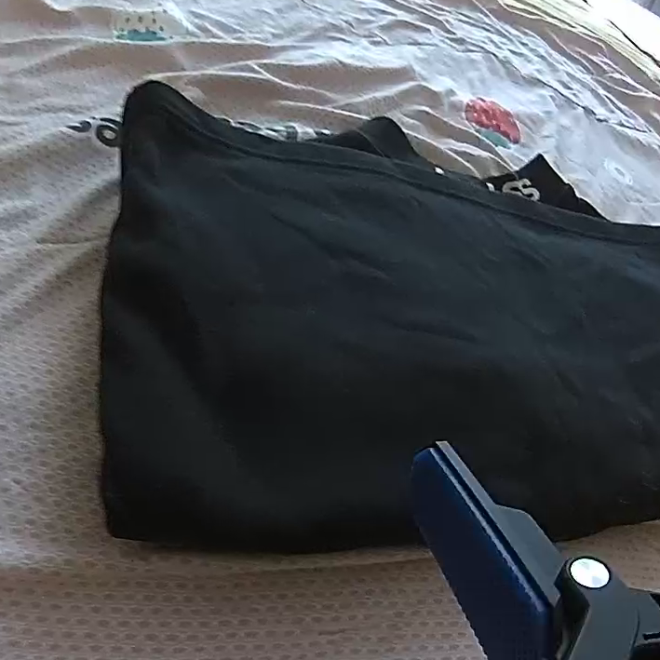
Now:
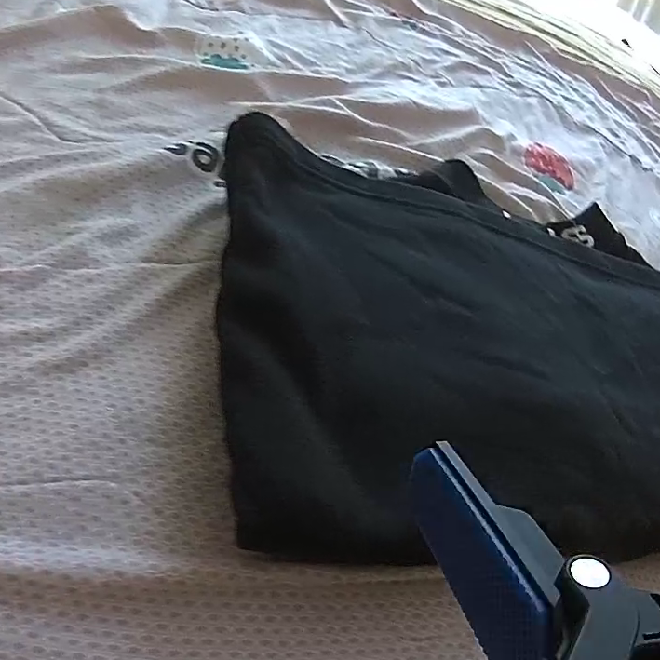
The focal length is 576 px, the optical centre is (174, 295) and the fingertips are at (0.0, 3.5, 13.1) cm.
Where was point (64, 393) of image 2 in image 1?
out of view
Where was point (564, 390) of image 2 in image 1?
[496, 352]
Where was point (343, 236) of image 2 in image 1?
[245, 202]
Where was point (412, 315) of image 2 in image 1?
[318, 280]
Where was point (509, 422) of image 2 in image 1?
[429, 390]
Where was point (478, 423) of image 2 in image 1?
[391, 392]
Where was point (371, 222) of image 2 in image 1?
[280, 185]
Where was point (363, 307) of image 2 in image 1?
[259, 275]
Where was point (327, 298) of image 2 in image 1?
[217, 267]
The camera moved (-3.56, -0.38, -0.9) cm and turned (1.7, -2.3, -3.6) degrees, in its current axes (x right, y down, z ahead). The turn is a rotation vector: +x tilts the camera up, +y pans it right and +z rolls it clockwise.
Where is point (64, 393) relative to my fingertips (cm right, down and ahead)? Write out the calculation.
Same point in image 1: out of view, so can't triangulate
Depth by eye ≈ 21.0 cm
Right of the camera = (x - centre x) × depth / focal length = (64 - 174) × 21.0 / 576 = -4.0 cm
Down from the camera = (y - centre y) × depth / focal length = (393 - 295) × 21.0 / 576 = 3.6 cm
Offset = (right, down, depth) - fingertips = (-4.0, 3.6, 21.0) - (0.0, 3.5, 13.1) = (-4.0, 0.1, 7.9) cm
Would the fingertips close on that exact spot? no
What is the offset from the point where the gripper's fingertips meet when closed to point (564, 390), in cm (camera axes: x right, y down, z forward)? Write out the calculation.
Same point in image 1: (496, 352)
Lens distortion: too large to triangulate
Depth by eye ≈ 20.9 cm
Right of the camera ≈ 17.3 cm
Down from the camera ≈ 4.2 cm
Offset = (right, down, depth) - fingertips = (17.3, 4.2, 20.9) - (0.0, 3.5, 13.1) = (17.3, 0.7, 7.8) cm
Would the fingertips close on that exact spot? no
